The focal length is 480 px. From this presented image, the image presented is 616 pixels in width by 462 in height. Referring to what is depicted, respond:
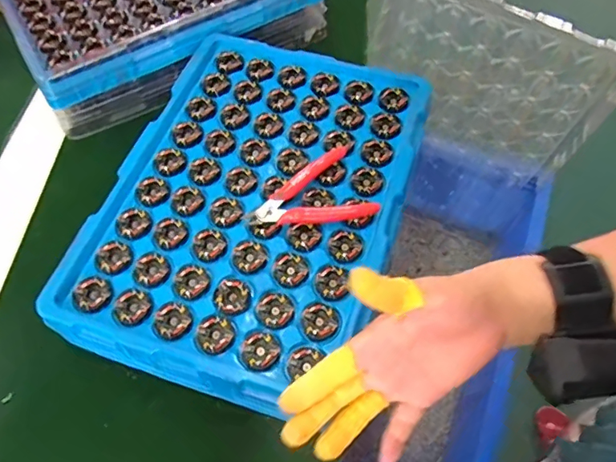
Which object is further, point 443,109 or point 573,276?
point 443,109

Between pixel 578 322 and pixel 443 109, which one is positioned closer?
pixel 578 322

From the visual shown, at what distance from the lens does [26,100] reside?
1.982 ft

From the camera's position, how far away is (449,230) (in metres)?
0.782

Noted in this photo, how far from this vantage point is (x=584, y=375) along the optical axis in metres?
0.275

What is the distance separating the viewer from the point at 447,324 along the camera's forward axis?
29.0 centimetres

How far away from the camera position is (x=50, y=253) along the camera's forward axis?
21.15 inches

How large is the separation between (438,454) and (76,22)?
0.697 meters

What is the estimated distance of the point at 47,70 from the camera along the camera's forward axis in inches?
20.66

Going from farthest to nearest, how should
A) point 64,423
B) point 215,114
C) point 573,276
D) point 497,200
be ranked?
point 497,200, point 215,114, point 64,423, point 573,276

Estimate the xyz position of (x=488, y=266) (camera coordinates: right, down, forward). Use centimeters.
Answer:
(12.3, 2.4, 32.7)

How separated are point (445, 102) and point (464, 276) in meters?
0.358

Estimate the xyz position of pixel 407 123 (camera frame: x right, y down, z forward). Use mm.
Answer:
(105, -114, 508)

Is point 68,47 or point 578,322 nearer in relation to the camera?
point 578,322

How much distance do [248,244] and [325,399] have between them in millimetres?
173

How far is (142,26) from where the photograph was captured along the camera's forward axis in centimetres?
56.5

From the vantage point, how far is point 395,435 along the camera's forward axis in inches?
12.71

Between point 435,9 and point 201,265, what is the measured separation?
1.232 ft

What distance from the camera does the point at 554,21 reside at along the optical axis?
48.6 centimetres

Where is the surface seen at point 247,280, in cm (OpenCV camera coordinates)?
(-5.4, 4.4, 42.4)

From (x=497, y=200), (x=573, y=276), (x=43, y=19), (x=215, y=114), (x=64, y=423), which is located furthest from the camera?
(x=497, y=200)

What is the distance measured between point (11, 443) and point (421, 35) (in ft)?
1.931

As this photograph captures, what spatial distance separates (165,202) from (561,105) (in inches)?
17.73
